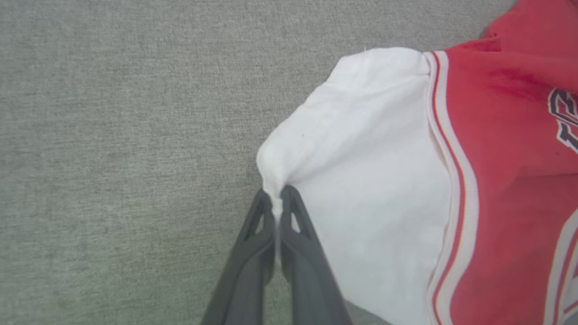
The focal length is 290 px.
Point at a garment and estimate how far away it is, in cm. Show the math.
Location: (541, 105)
Endpoints: (448, 49), (570, 315)
Size in the image = √((570 - 448)² + (315 - 49)²) = 293 px
Physical size ≈ 18.2 cm
Depth = focal length × physical size / size in the image = 290 × 18.2 / 293 = 18.0 cm
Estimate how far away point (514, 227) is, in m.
0.165
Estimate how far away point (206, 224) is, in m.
0.135
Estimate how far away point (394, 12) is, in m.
0.196
